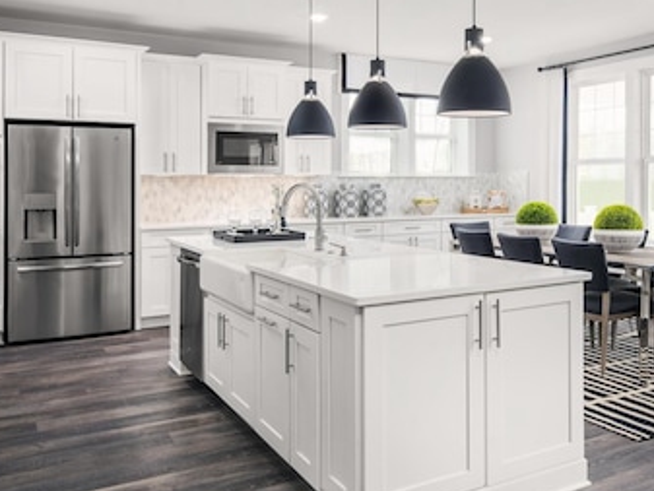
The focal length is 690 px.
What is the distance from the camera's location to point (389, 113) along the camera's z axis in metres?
3.90

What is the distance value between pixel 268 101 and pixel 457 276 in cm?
431

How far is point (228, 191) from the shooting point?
699cm

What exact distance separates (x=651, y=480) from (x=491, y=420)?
86 centimetres

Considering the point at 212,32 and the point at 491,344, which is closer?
the point at 491,344

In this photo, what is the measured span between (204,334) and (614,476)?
2.34 metres

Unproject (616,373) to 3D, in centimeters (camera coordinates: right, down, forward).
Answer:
(189, 83, 442)

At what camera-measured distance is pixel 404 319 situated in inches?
96.5

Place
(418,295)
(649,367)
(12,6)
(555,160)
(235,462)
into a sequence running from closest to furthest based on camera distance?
(418,295), (235,462), (649,367), (12,6), (555,160)

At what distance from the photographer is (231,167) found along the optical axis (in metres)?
6.57

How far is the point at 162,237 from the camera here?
6.28m

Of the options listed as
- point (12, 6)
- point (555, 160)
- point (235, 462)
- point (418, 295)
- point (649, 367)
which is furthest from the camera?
point (555, 160)

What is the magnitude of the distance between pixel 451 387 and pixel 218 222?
4.53 m

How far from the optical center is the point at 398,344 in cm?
246

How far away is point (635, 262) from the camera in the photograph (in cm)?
419

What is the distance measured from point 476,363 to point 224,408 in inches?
73.4

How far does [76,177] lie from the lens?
5812 millimetres

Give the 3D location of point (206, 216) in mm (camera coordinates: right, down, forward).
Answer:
(-1164, -296, 6926)

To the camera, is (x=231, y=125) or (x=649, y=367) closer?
(x=649, y=367)

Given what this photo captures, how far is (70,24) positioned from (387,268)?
14.8ft

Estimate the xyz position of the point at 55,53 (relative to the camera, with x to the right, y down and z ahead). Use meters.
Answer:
(-2.18, -1.56, 5.74)

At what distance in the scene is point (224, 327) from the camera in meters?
3.81

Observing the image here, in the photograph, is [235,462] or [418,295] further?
[235,462]
